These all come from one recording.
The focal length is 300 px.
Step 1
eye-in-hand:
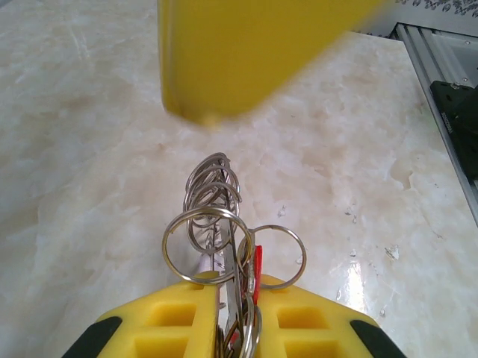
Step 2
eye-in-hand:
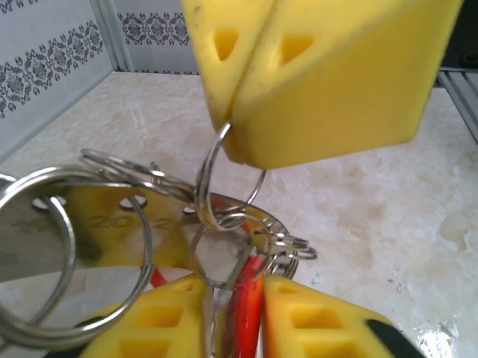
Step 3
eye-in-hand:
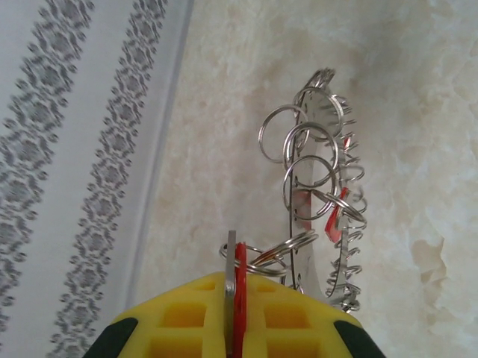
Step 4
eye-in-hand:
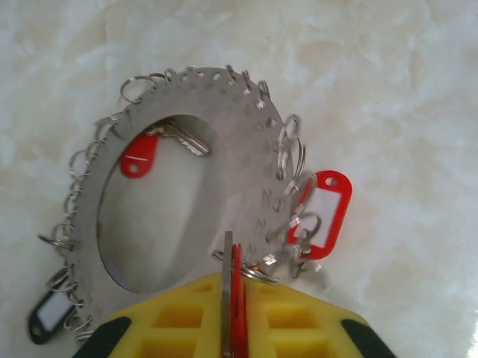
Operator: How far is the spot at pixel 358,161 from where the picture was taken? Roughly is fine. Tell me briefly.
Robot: Estimated at 15 cm.
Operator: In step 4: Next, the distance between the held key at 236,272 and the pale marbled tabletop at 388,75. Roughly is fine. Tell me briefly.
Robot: Roughly 14 cm in a straight line.
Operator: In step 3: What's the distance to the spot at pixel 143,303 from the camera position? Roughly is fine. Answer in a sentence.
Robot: I'd say 7 cm.
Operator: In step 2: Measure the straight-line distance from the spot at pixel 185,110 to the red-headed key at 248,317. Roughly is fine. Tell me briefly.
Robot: Best guess: 51 cm.
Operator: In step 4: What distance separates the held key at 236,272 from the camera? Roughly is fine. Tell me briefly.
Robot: Maybe 7 cm.
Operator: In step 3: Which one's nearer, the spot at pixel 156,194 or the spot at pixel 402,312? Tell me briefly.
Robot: Going with the spot at pixel 402,312.
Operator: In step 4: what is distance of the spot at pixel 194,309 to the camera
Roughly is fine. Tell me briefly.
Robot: Looks like 7 cm.
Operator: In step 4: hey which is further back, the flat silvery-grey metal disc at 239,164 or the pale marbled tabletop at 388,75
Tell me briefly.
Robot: Probably the pale marbled tabletop.
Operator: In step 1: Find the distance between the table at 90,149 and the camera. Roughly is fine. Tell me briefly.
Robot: Approximately 32 cm.
